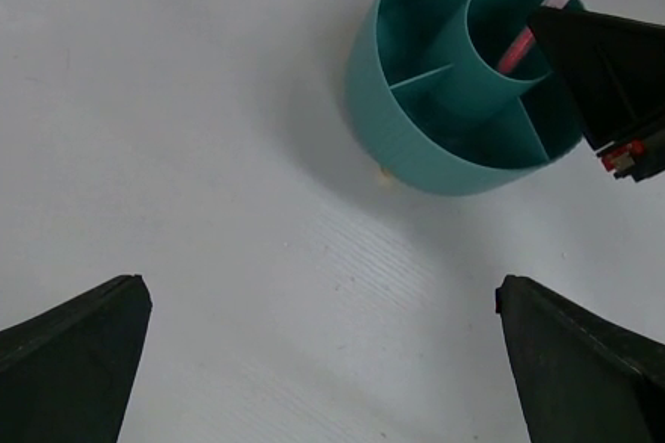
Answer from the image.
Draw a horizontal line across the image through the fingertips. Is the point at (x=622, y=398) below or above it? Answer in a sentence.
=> In the image, the point at (x=622, y=398) is below the fingertips.
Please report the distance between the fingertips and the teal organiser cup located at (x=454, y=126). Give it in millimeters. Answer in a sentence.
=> The gap is 260 mm.
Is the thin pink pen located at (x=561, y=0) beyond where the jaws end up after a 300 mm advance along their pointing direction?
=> No
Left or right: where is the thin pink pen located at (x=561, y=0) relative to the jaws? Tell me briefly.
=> Looks like right.
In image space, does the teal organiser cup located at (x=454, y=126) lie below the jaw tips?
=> No.
